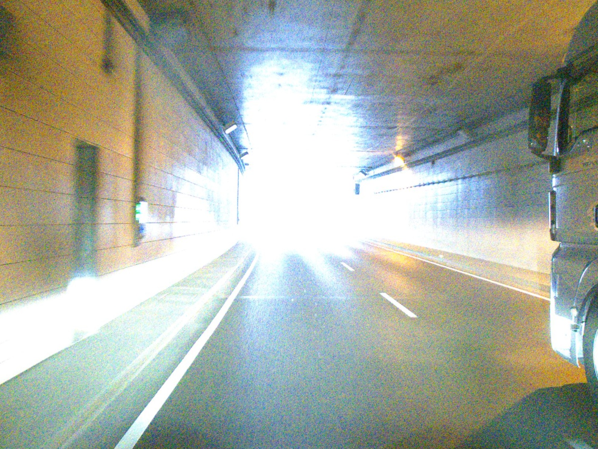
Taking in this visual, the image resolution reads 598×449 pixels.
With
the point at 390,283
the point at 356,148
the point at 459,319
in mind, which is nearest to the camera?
the point at 459,319

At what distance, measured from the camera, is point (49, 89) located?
611 centimetres

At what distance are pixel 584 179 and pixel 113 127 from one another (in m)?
5.67

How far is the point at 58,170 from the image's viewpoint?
630 cm

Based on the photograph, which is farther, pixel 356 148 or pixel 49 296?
pixel 356 148

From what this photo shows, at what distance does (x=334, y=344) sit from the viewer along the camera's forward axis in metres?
7.74

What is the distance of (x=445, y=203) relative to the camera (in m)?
26.2

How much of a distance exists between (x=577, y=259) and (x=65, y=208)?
496cm

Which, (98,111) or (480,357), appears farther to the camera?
(98,111)

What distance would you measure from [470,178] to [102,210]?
16.9m

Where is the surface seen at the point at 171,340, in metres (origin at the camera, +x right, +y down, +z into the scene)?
(-1.59, 1.37, 8.03)

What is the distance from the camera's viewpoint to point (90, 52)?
23.9 feet

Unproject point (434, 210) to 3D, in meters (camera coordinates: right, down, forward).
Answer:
(5.93, -0.58, 27.87)

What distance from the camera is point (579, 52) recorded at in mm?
5732

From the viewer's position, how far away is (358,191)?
49963 millimetres

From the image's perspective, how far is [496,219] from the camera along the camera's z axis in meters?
20.1

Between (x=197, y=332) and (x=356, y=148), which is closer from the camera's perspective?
(x=197, y=332)

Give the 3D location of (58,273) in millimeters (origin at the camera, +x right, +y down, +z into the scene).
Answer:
(-2409, 473, 6451)

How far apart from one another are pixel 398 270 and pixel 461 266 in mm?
2732

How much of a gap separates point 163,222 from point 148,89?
262 cm

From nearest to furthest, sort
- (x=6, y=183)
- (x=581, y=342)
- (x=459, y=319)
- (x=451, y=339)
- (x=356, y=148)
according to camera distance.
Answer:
(x=6, y=183) → (x=581, y=342) → (x=451, y=339) → (x=459, y=319) → (x=356, y=148)

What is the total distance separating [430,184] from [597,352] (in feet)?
78.4

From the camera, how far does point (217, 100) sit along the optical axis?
60.9 ft
